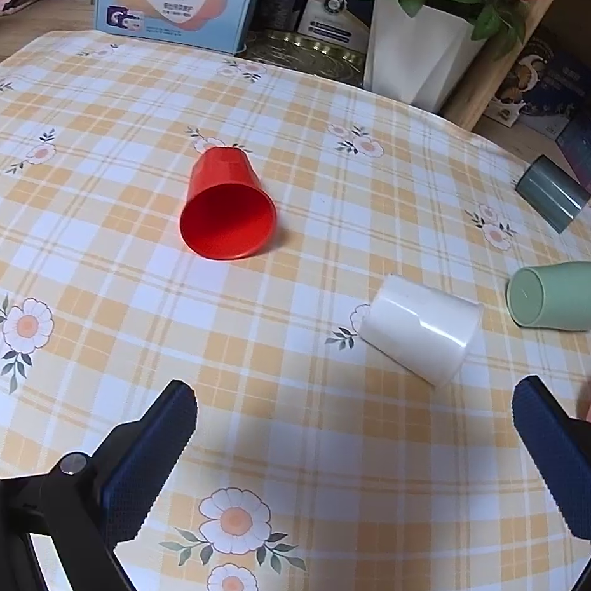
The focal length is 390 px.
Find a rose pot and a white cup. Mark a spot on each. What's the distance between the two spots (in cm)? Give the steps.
Rose pot: pixel (419, 50), depth ≈ 44.6 cm
White cup: pixel (422, 330), depth ≈ 23.2 cm
Offset in the image plane ≈ 32.2 cm
Depth offset = 44.6 - 23.2 = 21.4 cm
Straight-line distance = sqrt(offset in the image plane^2 + depth offset^2) = sqrt(32.2^2 + 21.4^2) = 38.7 cm
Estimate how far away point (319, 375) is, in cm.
24.3
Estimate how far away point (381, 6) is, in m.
0.425
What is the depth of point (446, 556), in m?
0.191
